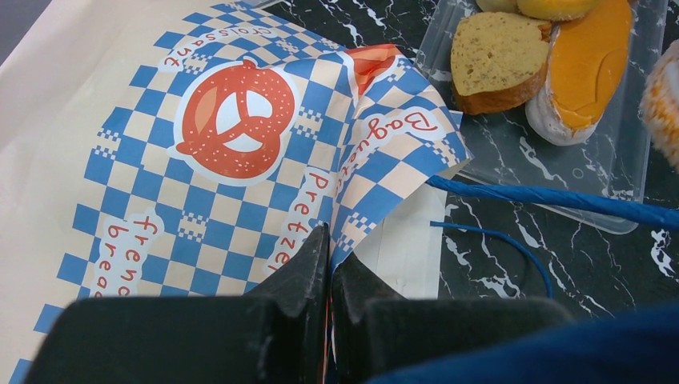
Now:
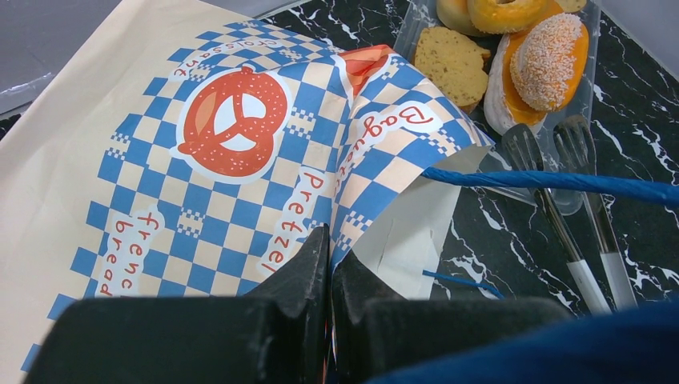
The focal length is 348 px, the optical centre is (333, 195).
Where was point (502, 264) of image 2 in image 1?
[539, 287]
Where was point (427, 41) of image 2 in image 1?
[465, 31]
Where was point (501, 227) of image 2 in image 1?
[539, 245]
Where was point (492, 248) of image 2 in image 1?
[528, 268]
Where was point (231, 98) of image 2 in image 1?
[234, 94]
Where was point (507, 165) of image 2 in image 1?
[548, 173]
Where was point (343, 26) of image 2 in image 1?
[369, 10]
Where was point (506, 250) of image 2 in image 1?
[544, 271]
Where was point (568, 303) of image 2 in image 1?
hidden
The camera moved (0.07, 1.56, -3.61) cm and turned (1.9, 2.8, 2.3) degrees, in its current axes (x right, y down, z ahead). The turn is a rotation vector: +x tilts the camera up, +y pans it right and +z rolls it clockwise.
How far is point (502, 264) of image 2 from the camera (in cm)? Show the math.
In image 1: (539, 287)
Lens distortion: small
Without the rotation = (539, 287) rotated by (-1.9, -2.8, -2.3) degrees = (522, 289)
Shift in y = 289 - 264 = 25 px
Pixels from centre = 289 - 195 = 94 px
Depth = (focal length × move down - pixels from centre × move ahead) / shift = (348 × 1.56 - 94 × (-3.61)) / 25 = (542.88 - (-339.34)) / 25 = 882.22 / 25 = 35.3 cm
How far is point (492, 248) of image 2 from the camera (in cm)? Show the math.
In image 1: (528, 268)
Lens distortion: small
Without the rotation = (528, 268) rotated by (-1.9, -2.8, -2.3) degrees = (510, 271)
Shift in y = 271 - 248 = 23 px
Pixels from centre = 271 - 195 = 76 px
Depth = (focal length × move down - pixels from centre × move ahead) / shift = (348 × 1.56 - 76 × (-3.61)) / 23 = (542.88 - (-274.36)) / 23 = 817.24 / 23 = 35.5 cm
